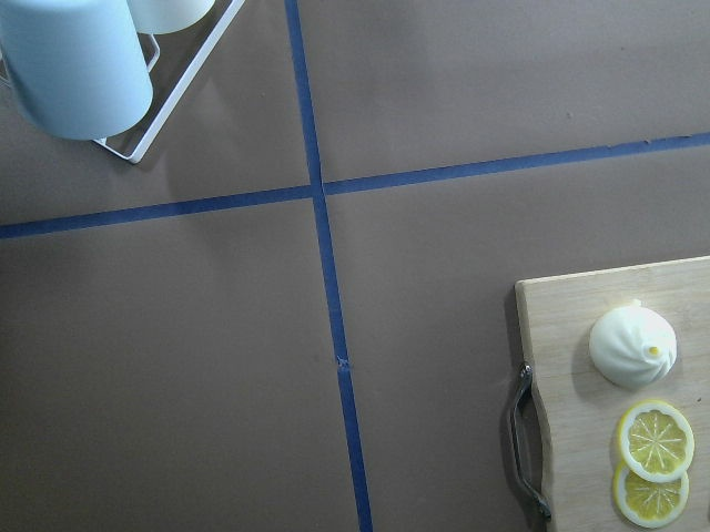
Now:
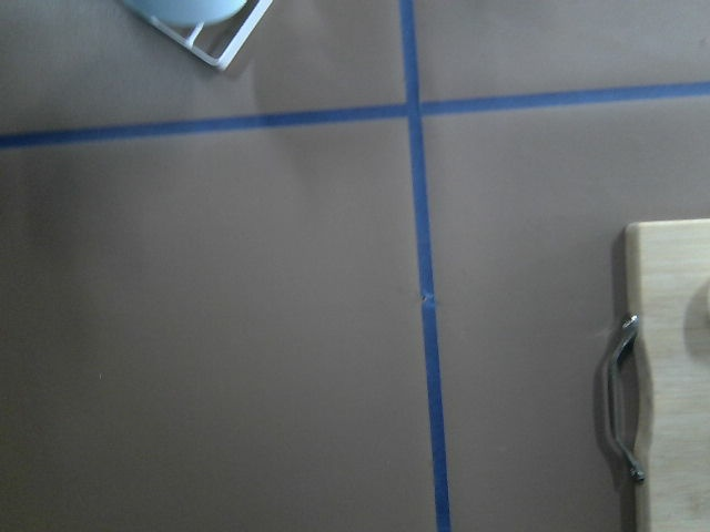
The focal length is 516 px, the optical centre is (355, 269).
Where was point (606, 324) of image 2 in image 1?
[505, 373]
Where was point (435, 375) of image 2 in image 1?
[354, 434]
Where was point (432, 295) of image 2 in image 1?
[346, 360]
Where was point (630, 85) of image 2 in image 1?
[508, 158]
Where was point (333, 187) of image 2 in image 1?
[247, 266]
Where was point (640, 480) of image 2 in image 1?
[548, 517]
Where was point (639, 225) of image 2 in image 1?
[525, 282]
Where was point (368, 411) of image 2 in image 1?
[294, 475]
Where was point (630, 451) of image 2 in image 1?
[538, 491]
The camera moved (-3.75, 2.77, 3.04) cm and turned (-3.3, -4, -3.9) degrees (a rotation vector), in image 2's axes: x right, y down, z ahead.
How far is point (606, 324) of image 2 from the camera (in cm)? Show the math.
In image 1: (505, 373)
Lens distortion: small
Without the rotation = (505, 373) rotated by (3.3, 4, 3.9) degrees = (537, 356)
Parallax in x = 537 - 606 = -69 px
Pixels from centre = 537 - 355 = 182 px
Depth = (focal length * move right - pixels from centre * move ahead) / parallax = (516 * (-3.75) - 182 * 3.04) / (-69) = (-1935 - 553.28) / (-69) = -2488.28 / (-69) = 36.1 cm
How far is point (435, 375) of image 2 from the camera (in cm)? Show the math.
In image 1: (354, 434)
Lens distortion: small
Without the rotation = (354, 434) rotated by (3.3, 4, 3.9) degrees = (380, 403)
Parallax in x = 380 - 435 = -55 px
Pixels from centre = 380 - 355 = 25 px
Depth = (focal length * move right - pixels from centre * move ahead) / parallax = (516 * (-3.75) - 25 * 3.04) / (-55) = (-1935 - 76) / (-55) = -2011 / (-55) = 36.6 cm
